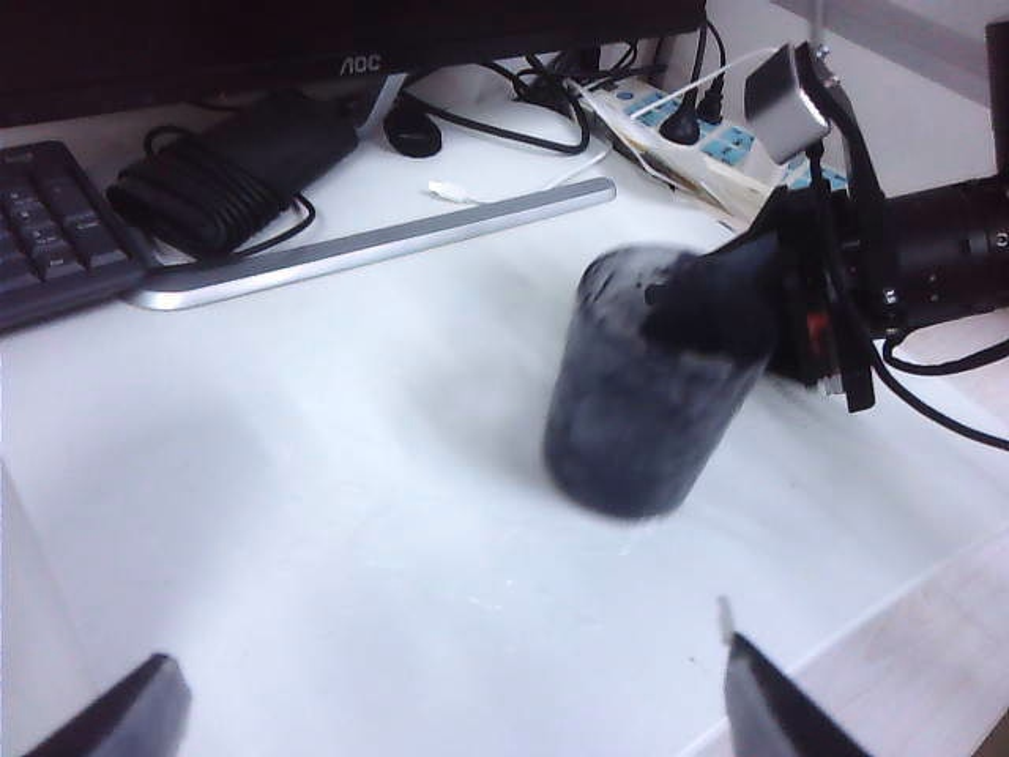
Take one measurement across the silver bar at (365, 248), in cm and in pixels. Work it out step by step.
True span ≈ 31.2 cm
Opposite edges: (126, 299), (615, 195)
Span in the image = √((615 - 126)² + (299 - 195)²) = 500 px
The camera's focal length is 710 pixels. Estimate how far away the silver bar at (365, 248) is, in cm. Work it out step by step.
Distance from the camera = focal length × true span / span in the image = 710 × 31.2 / 500 = 44.3 cm
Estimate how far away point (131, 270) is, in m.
0.342
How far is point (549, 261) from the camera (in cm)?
44.3
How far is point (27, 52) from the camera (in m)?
0.295
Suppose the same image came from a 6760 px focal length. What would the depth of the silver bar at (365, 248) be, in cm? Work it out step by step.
Distance from the camera = focal length × true span / span in the image = 6760 × 31.2 / 500 = 421.8 cm
